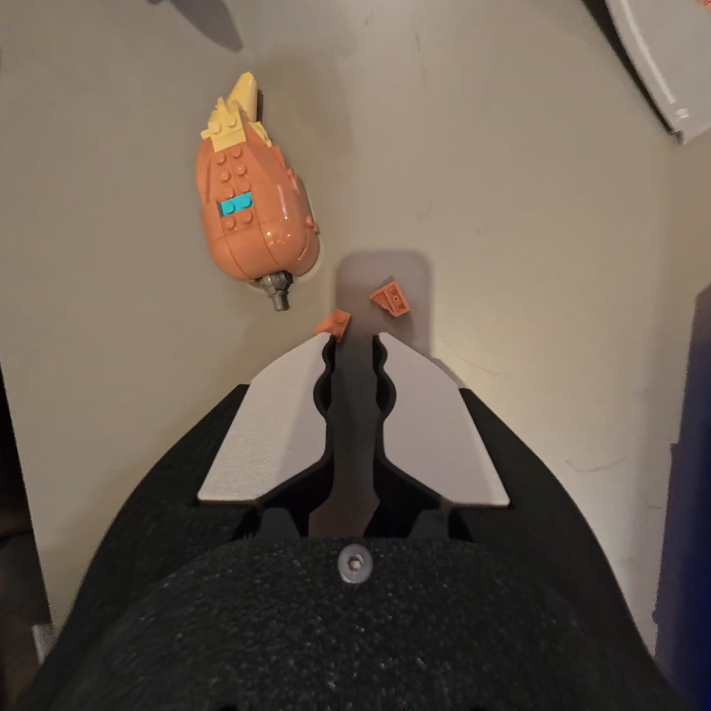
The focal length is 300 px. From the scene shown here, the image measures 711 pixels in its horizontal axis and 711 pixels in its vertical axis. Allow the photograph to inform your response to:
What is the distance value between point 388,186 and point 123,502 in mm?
237

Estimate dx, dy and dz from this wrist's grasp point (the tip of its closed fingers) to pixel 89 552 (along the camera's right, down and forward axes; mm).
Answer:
(-168, 132, 44)

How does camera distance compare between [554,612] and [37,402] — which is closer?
[554,612]

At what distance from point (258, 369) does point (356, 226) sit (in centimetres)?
9.1

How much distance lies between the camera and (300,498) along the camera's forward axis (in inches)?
2.74

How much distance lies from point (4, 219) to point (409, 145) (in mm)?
254

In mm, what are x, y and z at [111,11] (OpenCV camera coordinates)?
(-139, -195, 169)

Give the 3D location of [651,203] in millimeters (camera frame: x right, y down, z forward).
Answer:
(127, -65, 128)

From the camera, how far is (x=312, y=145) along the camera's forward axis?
0.153 metres

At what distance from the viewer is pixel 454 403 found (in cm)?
9.0

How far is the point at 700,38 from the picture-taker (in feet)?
0.391

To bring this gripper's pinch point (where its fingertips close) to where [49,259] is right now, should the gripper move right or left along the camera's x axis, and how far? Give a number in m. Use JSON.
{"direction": "left", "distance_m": 0.189}

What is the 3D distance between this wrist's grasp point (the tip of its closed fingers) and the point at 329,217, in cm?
6.5

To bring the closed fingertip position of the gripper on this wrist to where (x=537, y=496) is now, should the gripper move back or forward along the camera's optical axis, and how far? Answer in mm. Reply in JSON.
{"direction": "back", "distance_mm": 79}

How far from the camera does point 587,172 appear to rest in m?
0.132

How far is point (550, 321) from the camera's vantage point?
0.137m

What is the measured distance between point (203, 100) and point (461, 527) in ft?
0.744

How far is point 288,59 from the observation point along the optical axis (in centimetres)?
15.3

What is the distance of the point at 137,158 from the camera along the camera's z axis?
0.171 m

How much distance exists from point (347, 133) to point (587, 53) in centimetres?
10.8

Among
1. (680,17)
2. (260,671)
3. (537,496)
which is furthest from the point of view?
(680,17)

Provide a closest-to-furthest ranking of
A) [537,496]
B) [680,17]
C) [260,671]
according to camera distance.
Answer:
[260,671] < [537,496] < [680,17]

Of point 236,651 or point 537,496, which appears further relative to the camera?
point 537,496

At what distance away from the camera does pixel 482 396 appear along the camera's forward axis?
0.144 m

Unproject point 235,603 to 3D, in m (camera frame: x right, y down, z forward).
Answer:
(-0.018, 0.037, 0.045)

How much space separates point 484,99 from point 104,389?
0.258 m

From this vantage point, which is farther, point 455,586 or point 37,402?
point 37,402
